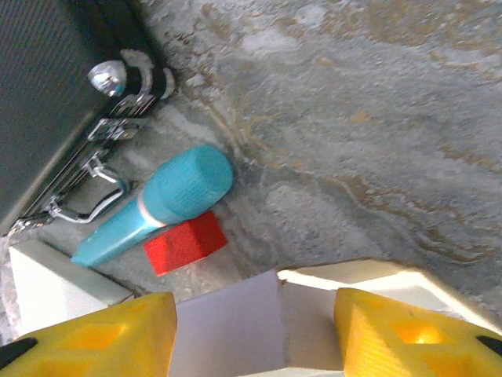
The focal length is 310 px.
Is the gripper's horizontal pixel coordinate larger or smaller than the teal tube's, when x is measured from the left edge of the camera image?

larger

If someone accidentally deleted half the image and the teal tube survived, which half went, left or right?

right

